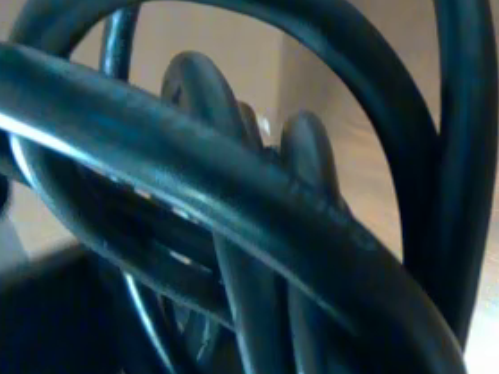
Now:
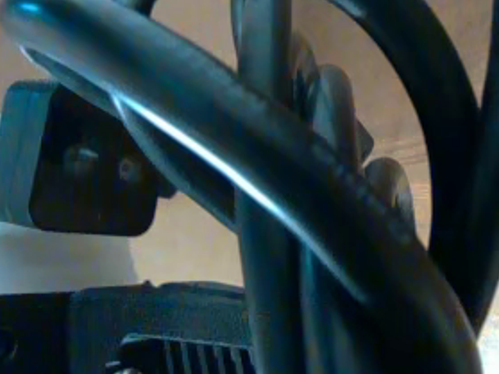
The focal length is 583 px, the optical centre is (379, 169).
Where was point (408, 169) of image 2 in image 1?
hidden
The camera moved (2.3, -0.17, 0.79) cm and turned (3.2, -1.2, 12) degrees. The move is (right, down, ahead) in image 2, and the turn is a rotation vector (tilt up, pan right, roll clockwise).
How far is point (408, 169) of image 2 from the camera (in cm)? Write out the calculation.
Match in image 1: hidden, so can't triangulate
Estimated depth ≈ 43.0 cm
